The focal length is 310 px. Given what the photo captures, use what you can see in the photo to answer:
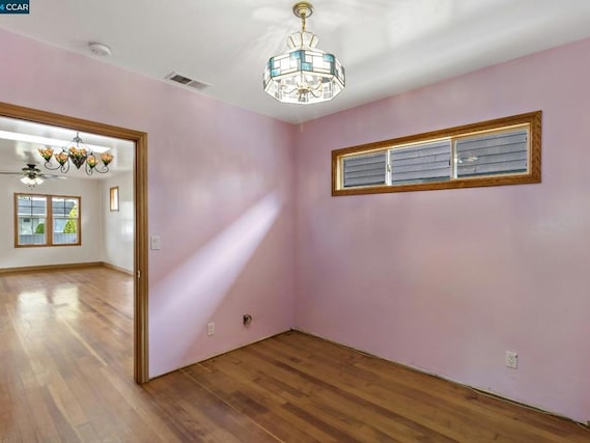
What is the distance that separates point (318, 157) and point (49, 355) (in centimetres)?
363

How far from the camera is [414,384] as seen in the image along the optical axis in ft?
8.77

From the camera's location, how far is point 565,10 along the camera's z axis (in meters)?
1.80

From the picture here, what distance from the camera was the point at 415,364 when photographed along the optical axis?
2.94m

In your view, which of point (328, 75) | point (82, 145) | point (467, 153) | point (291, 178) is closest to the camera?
point (328, 75)

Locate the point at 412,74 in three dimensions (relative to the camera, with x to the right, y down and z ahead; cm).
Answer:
(103, -129, 264)

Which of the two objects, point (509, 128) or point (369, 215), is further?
point (369, 215)

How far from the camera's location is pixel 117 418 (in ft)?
7.42

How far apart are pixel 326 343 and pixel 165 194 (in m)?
2.43

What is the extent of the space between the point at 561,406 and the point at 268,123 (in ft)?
12.4

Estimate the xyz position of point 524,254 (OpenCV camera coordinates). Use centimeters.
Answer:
(180, 26, 233)

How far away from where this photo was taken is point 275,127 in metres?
3.87

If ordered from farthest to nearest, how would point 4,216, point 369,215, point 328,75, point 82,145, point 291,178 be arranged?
point 4,216
point 82,145
point 291,178
point 369,215
point 328,75

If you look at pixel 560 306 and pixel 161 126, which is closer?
pixel 560 306

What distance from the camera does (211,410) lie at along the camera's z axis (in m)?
2.37

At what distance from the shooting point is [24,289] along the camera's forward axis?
630cm

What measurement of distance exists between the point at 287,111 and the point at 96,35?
194 centimetres

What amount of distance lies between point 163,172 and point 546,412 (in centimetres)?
369

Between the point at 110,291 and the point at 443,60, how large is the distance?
6750 millimetres

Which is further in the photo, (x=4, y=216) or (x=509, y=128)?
(x=4, y=216)

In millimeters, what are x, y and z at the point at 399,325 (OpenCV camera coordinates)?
(1059, 1044, 3049)

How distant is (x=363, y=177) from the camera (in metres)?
3.44

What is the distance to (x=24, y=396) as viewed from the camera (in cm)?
253
